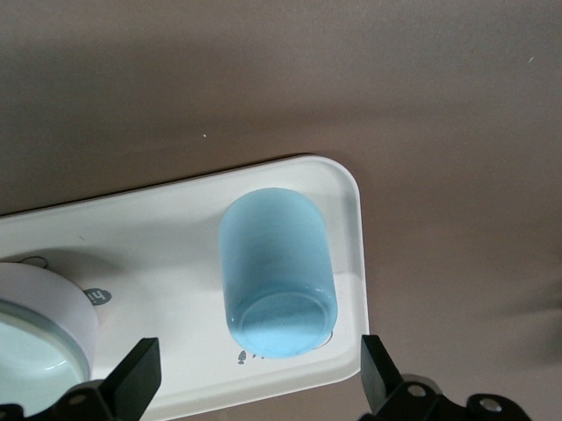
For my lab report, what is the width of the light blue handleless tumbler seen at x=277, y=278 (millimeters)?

59 millimeters

